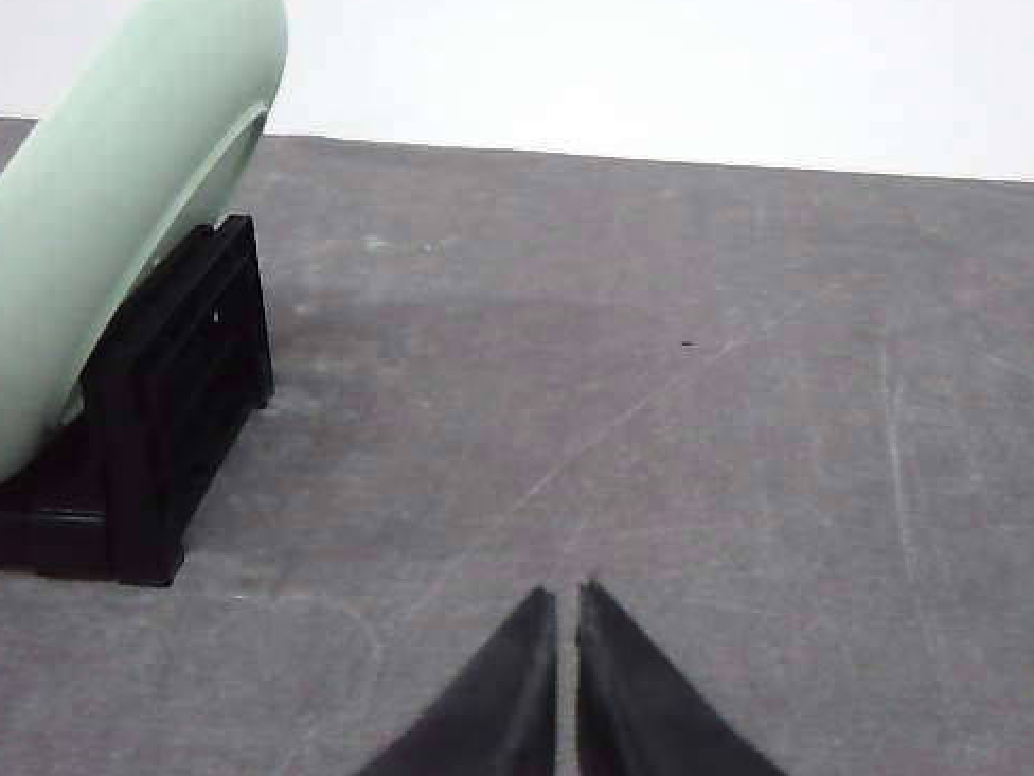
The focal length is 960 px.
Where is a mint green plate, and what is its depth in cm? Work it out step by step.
Position in the image: (138, 157)
Opposite edges: (0, 174), (140, 277)
Span in the image = sqrt((140 - 0)**2 + (277 - 174)**2) = 174 px
True span ~ 4.4 cm
Depth = focal length * true span / span in the image = 960 * 4.4 / 174 = 24.3 cm
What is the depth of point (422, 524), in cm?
34.2
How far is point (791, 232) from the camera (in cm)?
61.1
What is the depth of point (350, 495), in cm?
35.4
